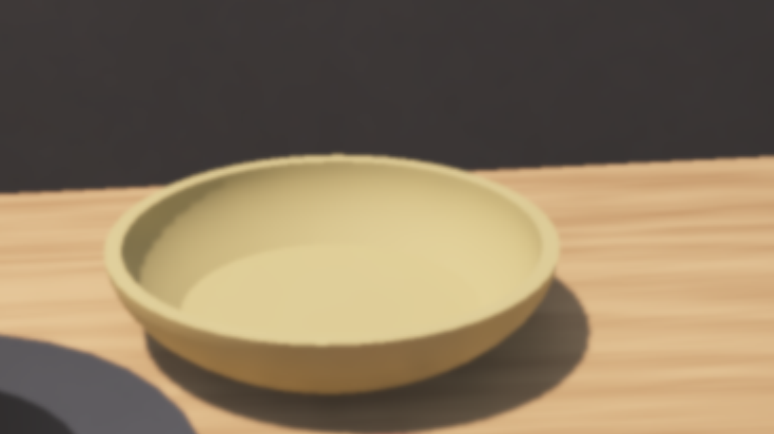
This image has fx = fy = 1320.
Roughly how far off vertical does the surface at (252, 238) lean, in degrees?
about 49°
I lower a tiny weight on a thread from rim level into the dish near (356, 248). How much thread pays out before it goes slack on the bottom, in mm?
about 21 millimeters
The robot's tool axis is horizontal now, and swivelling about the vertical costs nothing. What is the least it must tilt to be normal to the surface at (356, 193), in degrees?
about 31°
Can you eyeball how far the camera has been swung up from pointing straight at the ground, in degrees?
about 67°
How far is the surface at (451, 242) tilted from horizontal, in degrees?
about 43°
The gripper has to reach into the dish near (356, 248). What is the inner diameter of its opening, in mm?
about 109 millimeters
